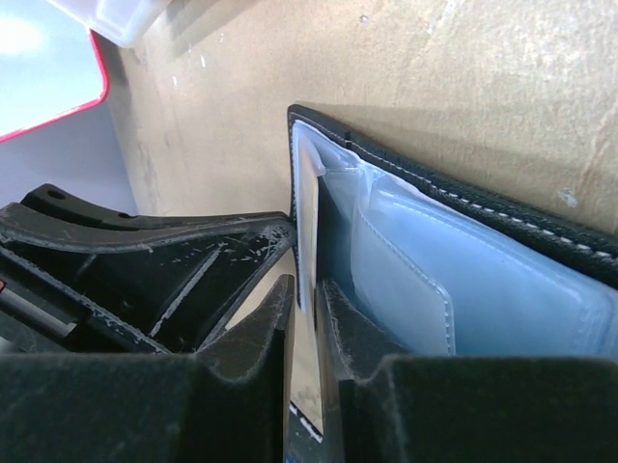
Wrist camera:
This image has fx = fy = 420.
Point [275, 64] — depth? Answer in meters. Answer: Roughly 0.181 meters.
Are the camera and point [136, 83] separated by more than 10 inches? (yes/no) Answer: Yes.
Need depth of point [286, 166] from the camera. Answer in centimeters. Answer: Roughly 19.9 centimeters.
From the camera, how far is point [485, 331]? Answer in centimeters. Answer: Roughly 10.8 centimeters.
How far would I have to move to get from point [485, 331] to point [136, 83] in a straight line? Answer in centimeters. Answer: Roughly 43.1 centimeters.
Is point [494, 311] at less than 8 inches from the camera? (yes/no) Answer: Yes.
